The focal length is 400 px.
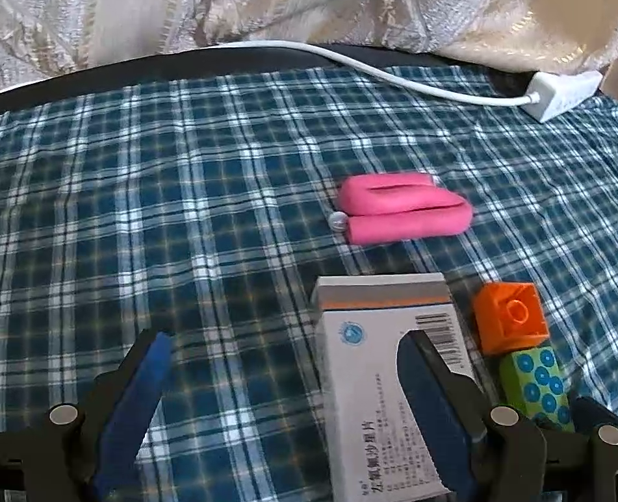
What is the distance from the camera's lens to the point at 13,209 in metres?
0.19

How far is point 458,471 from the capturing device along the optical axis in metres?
0.07

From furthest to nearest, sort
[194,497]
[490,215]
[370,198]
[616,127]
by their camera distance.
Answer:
1. [616,127]
2. [490,215]
3. [370,198]
4. [194,497]

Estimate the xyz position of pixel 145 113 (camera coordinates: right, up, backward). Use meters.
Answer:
(-0.115, 0.097, -0.255)

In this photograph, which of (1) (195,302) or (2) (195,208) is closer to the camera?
(1) (195,302)

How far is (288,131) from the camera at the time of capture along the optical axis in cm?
26.3

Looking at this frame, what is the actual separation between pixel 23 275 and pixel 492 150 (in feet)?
1.10

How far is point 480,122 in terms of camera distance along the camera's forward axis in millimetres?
310

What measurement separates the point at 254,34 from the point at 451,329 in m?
0.29

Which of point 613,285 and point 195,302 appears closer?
point 195,302

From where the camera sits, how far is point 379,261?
0.21 meters

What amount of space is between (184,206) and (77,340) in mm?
93

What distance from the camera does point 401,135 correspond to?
10.91 inches

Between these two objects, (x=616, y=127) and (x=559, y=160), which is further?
(x=616, y=127)

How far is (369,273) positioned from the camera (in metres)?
0.20

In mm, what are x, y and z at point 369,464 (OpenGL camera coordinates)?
(23, -78, -131)

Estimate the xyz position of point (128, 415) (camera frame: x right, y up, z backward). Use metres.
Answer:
(-0.041, -0.039, -0.079)

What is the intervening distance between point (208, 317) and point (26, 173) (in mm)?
163

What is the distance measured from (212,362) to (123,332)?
0.143ft

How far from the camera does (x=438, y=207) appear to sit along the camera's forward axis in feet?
0.72

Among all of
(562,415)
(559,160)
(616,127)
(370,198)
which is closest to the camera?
(562,415)

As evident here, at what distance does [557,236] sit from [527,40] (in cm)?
22.6

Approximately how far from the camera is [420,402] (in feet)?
0.33
